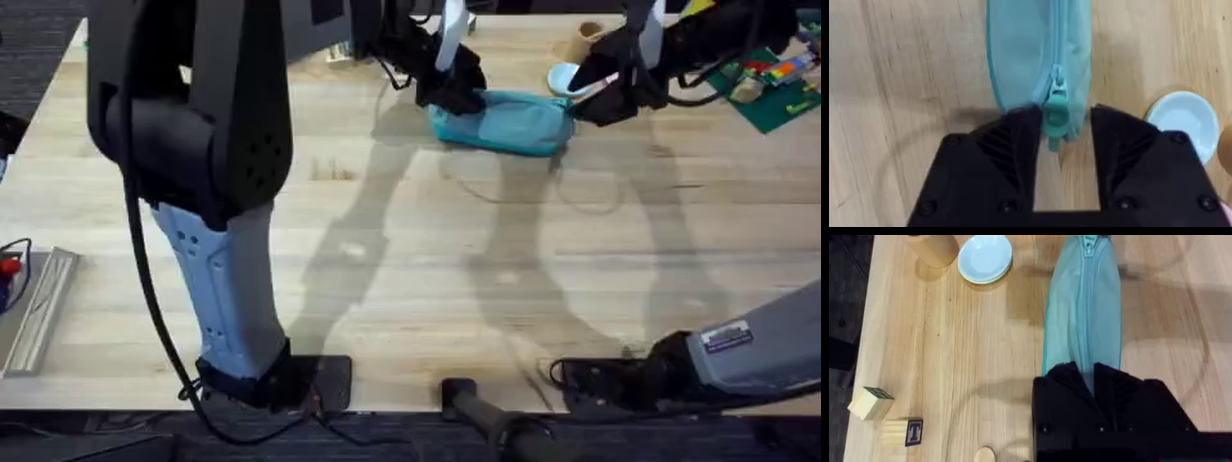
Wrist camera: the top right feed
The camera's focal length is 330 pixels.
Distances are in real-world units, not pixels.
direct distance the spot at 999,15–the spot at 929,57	7.9 cm
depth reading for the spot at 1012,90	23.7 cm
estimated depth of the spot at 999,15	24.1 cm
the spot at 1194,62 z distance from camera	31.1 cm
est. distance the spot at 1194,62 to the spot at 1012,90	19.4 cm
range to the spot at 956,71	28.6 cm
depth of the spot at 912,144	28.9 cm
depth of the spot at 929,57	28.3 cm
